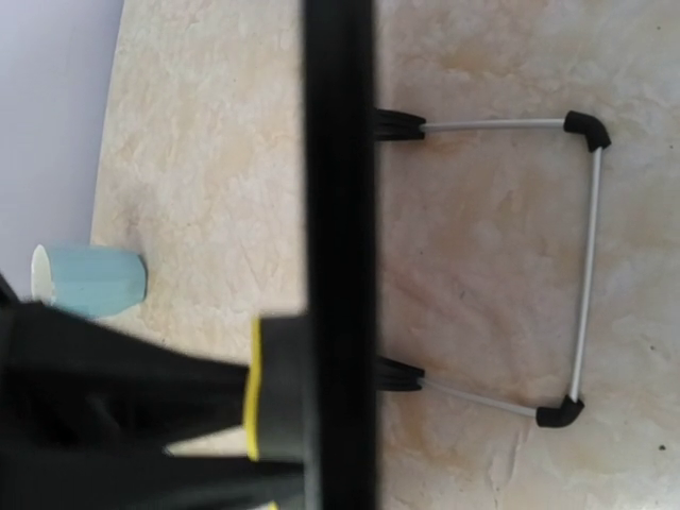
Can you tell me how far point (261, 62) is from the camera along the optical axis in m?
0.429

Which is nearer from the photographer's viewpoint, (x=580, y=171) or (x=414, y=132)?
(x=580, y=171)

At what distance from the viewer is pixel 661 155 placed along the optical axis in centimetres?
22.5

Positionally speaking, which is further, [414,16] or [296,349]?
[414,16]

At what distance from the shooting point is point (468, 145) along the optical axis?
299 millimetres

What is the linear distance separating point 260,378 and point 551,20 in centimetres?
24.3

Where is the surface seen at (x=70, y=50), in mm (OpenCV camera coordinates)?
(-348, -270, 647)

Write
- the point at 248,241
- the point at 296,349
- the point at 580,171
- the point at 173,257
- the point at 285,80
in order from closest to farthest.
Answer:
the point at 296,349, the point at 580,171, the point at 285,80, the point at 248,241, the point at 173,257

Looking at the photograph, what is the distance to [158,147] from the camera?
560mm

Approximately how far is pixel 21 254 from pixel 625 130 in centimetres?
72.9

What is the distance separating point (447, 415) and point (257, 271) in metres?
0.200

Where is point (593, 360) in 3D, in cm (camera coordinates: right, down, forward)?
(12.8, 5.2, 25.1)

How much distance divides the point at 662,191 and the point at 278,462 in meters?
0.208

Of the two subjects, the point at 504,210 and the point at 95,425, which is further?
the point at 504,210

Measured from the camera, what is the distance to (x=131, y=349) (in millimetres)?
135

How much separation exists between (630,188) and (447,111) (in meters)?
0.115

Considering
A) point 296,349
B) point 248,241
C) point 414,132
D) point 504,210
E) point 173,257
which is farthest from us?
point 173,257

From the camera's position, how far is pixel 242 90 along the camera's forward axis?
1.473ft

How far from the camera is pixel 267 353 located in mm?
123

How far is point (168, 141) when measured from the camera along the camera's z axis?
0.543 meters

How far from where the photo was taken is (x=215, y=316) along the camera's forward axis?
487 mm

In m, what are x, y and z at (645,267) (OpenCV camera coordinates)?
(0.145, 0.005, 0.232)

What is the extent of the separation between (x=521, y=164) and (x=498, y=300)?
74 millimetres
